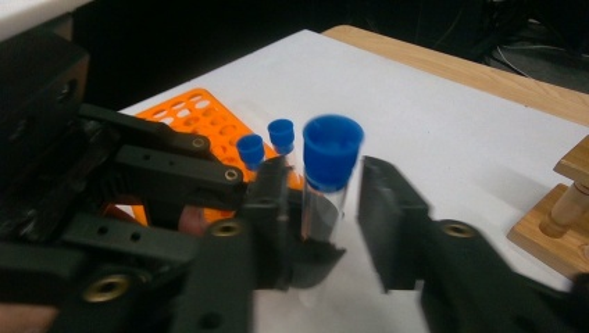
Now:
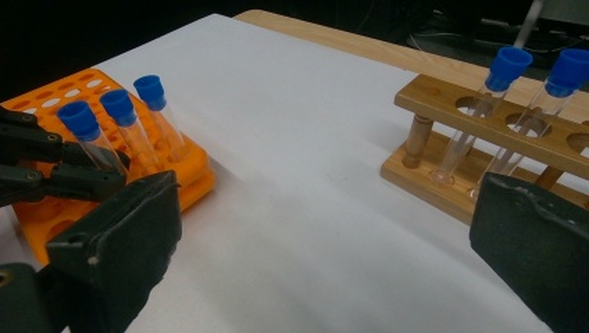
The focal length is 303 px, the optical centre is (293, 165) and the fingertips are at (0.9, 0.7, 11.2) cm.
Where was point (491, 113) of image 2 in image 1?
out of view
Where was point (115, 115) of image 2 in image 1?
[249, 162]
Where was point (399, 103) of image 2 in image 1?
[559, 169]
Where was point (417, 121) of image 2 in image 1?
[579, 191]
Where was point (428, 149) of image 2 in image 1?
[583, 220]
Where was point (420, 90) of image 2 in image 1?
[587, 157]
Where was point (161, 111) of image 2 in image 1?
[287, 155]
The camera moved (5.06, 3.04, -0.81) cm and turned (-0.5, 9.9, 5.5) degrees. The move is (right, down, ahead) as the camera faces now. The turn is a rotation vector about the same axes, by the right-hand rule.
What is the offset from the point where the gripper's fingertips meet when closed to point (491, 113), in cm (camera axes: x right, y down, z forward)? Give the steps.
Match in image 1: out of view, so can't triangulate
Depth ≈ 17.9 cm
Right of the camera ≈ 11.8 cm
Down from the camera ≈ -3.2 cm
Offset = (right, down, depth) - fingertips = (11.8, -3.2, 17.9) - (0.9, 0.7, 11.2) = (10.9, -3.9, 6.7) cm
Between the fingers? no
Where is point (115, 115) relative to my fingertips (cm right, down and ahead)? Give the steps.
Match in image 1: (249, 162)
Lens distortion: small
Without the rotation = (249, 162) rotated by (0.5, -9.9, -5.5) degrees = (193, 166)
Disparity in x = 193 - 115 = 78 px
Pixels from centre = 193 - 293 = -100 px
Depth = (focal length · move right - pixels from centre · move ahead) / disparity = (303 · 5.06 - (-100) · (-0.81)) / 78 = (1533.18 - 81) / 78 = 1452.18 / 78 = 18.6 cm
Right of the camera = (x - centre x) · depth / focal length = (115 - 293) · 18.6 / 303 = -10.9 cm
Down from the camera = (y - centre y) · depth / focal length = (115 - 165) · 18.6 / 303 = -3.1 cm
Offset = (right, down, depth) - fingertips = (-10.9, -3.1, 18.6) - (0.9, 0.7, 11.2) = (-11.8, -3.8, 7.4) cm
Between the fingers? no
